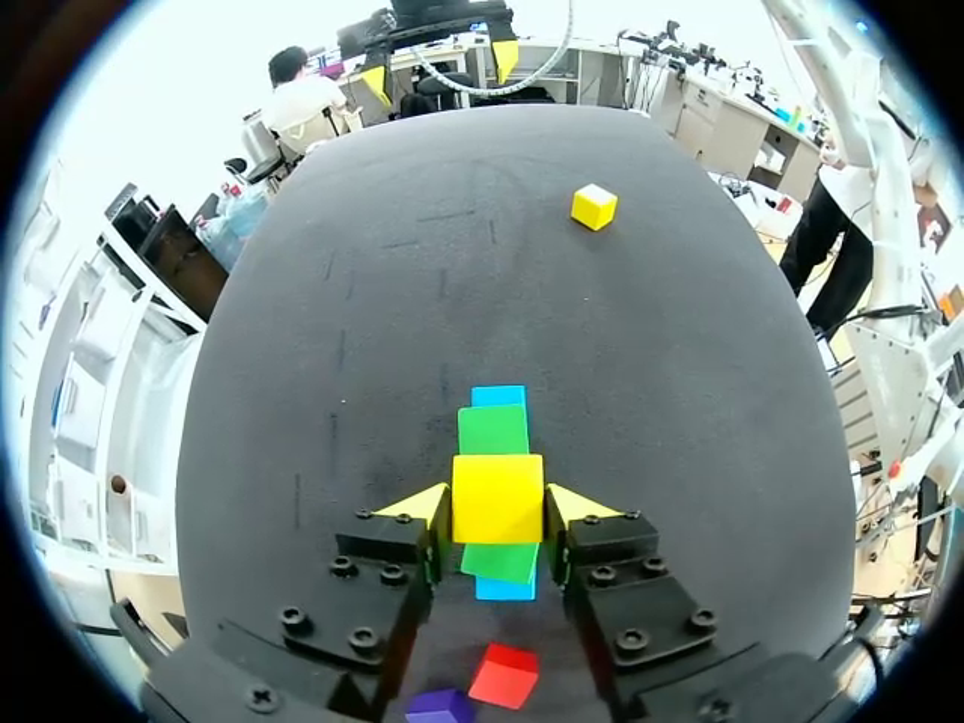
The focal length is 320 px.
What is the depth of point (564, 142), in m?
0.361
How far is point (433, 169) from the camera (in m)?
0.340
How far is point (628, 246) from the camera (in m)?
0.264
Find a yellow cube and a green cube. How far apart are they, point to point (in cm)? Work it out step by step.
Yellow cube: pixel (497, 488), depth ≈ 10.8 cm
Green cube: pixel (490, 430), depth ≈ 13.8 cm
Gap in the image plane ≈ 1.6 cm
Depth gap = 13.8 - 10.8 = 3.0 cm
Distance = √(gap in the image plane² + depth gap²) = √(1.6² + 3.0²) = 3.4 cm
